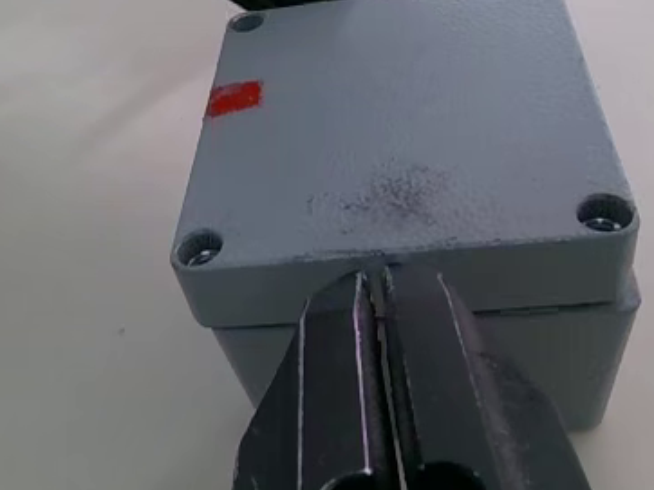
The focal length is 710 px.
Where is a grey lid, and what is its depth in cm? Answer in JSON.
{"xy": [409, 149], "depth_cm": 11.2}
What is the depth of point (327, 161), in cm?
11.4
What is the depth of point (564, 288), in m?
0.10
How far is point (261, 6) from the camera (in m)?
0.15
